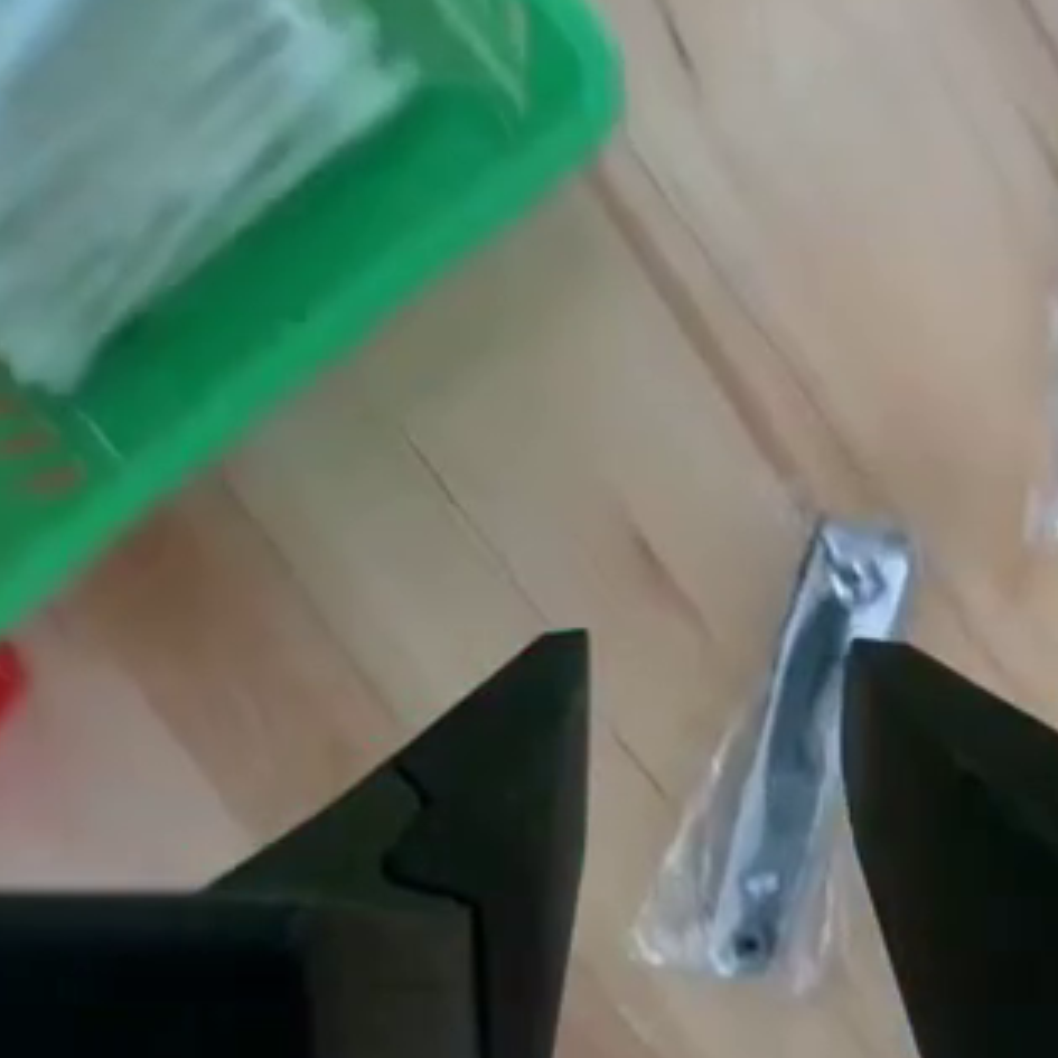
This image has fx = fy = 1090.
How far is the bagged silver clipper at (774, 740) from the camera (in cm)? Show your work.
True size ≈ 8.2 cm
Opposite edges: (720, 976), (825, 521)
Apparent size = √((825 - 720)² + (976 - 521)²) = 467 px
Distance = focal length · true size / apparent size = 1090 · 8.2 / 467 = 19.1 cm
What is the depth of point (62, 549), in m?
0.125
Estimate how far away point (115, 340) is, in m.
0.169
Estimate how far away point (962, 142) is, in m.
0.170
